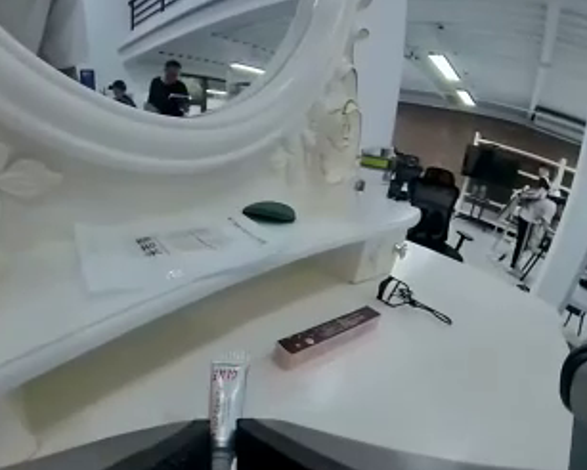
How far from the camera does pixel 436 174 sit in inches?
115.48

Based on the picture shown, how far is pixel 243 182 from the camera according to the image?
32.4cm

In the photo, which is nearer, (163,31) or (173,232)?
(173,232)

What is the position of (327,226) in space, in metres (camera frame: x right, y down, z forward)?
(0.037, -0.010, 0.322)

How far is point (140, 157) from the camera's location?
8.29 inches

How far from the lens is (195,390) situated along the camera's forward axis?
18.8 centimetres

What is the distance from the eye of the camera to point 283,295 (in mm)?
345

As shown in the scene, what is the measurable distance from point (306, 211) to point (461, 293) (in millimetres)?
285

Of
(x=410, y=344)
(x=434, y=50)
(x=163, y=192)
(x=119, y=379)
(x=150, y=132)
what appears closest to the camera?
(x=119, y=379)

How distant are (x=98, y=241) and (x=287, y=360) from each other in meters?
0.179

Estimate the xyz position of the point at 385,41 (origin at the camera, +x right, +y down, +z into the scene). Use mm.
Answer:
(199, -393, 556)

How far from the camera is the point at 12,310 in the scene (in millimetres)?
103

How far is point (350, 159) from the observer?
49.4 cm

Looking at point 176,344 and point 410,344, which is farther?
point 410,344

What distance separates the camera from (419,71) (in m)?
4.449

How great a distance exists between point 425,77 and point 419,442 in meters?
5.540

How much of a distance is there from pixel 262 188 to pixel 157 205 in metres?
0.142
